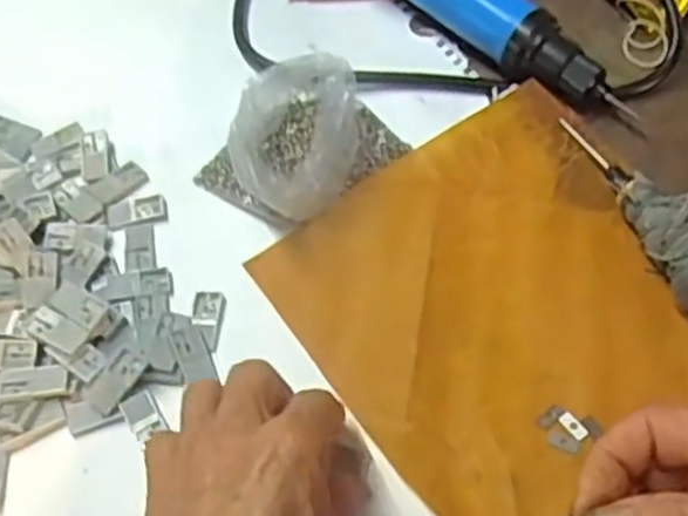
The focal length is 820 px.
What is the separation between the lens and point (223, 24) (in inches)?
18.50

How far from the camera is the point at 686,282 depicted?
1.100ft

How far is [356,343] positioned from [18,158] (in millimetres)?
202

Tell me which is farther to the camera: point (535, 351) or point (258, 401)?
point (535, 351)

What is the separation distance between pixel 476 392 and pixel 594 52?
0.714 ft

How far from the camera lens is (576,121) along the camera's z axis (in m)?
0.41

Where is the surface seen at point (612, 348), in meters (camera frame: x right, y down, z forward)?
(0.113, 0.038, 0.342)

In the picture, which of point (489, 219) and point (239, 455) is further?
point (489, 219)

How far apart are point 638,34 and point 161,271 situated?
28.2 cm

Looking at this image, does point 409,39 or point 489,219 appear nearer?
point 489,219

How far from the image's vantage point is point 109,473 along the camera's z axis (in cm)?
32.8

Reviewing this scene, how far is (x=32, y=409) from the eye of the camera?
1.124ft

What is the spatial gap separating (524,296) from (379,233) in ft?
0.24

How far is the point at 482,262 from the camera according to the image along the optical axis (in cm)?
36.7

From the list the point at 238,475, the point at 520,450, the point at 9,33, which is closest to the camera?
the point at 238,475

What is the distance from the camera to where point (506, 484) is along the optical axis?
31.5 cm

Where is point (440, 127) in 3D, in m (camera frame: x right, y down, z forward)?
(0.049, -0.066, 0.414)

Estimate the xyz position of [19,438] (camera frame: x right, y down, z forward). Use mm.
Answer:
(-133, 74, 338)

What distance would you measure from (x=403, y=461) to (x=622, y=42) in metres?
0.27

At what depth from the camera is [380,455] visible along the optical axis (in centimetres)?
32.3

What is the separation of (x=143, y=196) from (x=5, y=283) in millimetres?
76

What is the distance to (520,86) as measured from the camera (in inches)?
16.41

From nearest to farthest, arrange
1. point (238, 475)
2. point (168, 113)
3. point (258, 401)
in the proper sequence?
point (238, 475) < point (258, 401) < point (168, 113)
